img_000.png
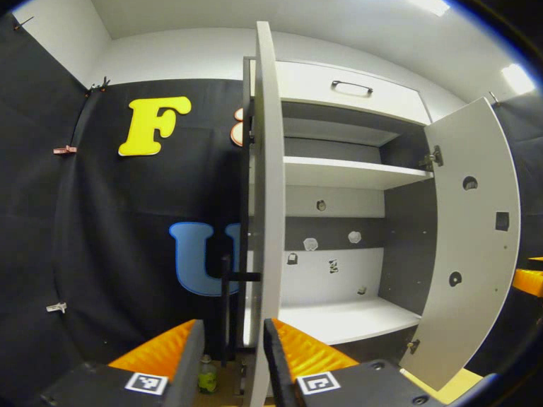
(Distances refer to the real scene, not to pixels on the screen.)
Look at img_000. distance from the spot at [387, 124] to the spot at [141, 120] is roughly 88.7 cm
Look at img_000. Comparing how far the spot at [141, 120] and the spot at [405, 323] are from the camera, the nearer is the spot at [405, 323].
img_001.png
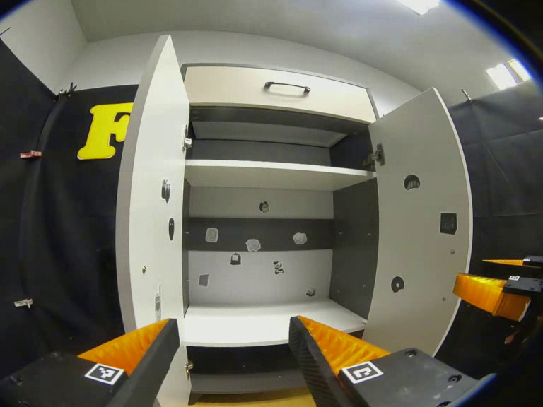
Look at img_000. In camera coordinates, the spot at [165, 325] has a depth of 68.6 cm.
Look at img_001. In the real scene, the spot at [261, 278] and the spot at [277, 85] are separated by 68.3 cm, point to point.
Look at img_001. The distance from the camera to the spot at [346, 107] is 53.7 cm.
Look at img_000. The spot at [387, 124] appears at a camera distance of 55.0 cm.
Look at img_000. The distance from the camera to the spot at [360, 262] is 75.7 cm.
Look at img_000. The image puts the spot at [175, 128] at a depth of 78.6 cm.
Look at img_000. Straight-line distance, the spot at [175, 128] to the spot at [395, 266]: 99.7 cm.
